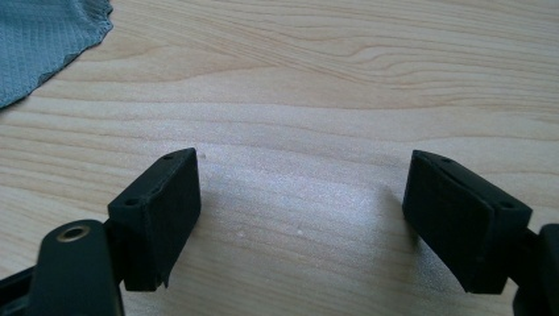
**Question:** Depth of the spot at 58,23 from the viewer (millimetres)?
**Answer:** 143 millimetres

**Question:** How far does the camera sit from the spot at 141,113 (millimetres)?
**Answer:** 122 millimetres

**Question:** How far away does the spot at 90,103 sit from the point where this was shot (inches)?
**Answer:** 4.9 inches

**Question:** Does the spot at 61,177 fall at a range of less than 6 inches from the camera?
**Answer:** yes

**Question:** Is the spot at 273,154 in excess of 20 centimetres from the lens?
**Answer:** no

